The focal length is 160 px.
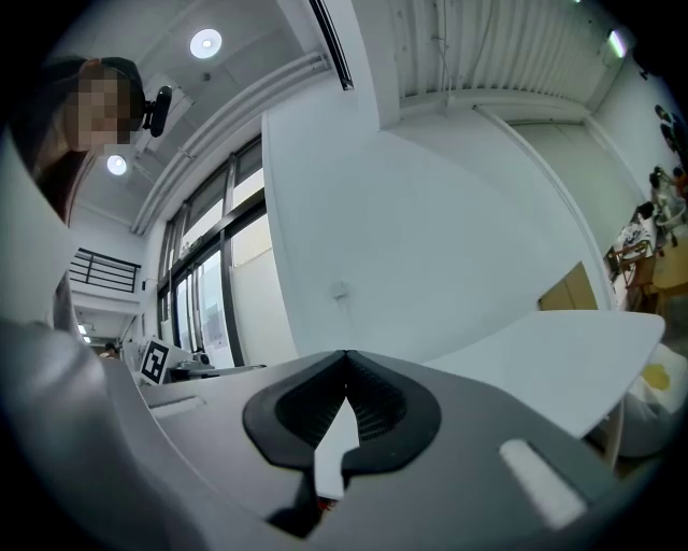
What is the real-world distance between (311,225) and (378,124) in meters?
1.08

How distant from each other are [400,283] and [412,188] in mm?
621

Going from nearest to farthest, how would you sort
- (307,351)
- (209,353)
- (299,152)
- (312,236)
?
(307,351)
(312,236)
(299,152)
(209,353)

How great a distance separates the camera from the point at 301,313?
945 mm

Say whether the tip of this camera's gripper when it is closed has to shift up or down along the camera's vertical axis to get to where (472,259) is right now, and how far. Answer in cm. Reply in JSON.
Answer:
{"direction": "up", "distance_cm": 11.7}

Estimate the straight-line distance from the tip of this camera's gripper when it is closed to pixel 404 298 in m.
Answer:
0.78

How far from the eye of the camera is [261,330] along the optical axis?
1.35m

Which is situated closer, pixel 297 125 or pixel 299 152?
pixel 299 152

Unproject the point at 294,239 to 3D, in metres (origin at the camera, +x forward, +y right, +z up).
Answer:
(1.082, -0.356, 0.223)

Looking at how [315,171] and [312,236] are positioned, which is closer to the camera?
[312,236]

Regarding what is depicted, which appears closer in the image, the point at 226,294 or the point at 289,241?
the point at 289,241

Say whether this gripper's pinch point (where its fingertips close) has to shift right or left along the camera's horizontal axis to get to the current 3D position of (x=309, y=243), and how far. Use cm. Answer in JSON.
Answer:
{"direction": "left", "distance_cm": 23.1}

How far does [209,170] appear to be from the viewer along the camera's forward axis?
2504 mm

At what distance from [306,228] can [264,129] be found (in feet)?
6.67

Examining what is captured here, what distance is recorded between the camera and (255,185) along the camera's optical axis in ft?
6.35

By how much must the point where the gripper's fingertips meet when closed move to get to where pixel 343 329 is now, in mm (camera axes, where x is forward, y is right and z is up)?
(757, -3, -270)

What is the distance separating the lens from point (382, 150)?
41.95 inches

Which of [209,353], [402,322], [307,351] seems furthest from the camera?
[209,353]

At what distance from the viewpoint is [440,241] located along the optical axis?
825 millimetres

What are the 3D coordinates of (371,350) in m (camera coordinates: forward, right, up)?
(0.800, 0.138, -0.417)

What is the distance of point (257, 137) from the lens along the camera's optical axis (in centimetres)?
240.2

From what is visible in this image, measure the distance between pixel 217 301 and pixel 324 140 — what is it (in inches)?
80.83

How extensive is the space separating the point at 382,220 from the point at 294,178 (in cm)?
87.4

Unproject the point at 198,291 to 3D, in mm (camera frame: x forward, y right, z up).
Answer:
(1738, -1990, -266)

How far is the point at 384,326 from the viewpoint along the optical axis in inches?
31.95

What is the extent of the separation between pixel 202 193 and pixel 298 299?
360.8cm

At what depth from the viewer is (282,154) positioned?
4.556 ft
